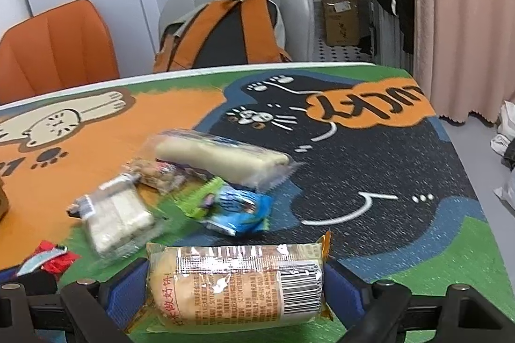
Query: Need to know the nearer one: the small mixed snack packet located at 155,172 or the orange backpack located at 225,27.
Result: the small mixed snack packet
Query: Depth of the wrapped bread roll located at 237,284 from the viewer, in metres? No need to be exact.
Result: 0.12 m
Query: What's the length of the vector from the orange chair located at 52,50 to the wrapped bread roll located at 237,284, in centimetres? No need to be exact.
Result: 125 cm
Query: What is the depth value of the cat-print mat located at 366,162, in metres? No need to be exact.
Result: 0.29 m
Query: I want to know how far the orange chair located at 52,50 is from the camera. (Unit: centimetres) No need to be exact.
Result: 106 cm
